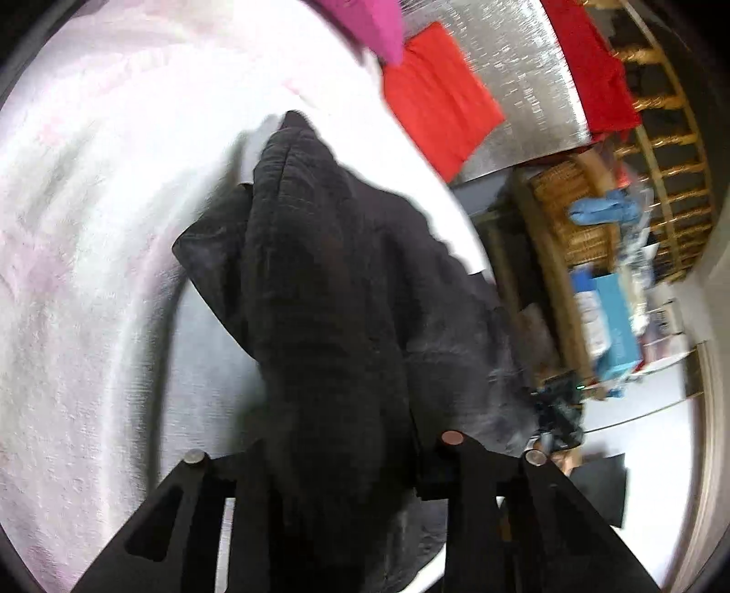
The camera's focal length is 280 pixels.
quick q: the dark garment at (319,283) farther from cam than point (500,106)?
Nope
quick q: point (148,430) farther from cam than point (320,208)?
Nope
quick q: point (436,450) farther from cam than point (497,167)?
Nope
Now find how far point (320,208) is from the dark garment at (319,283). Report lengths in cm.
About 4.5 centimetres
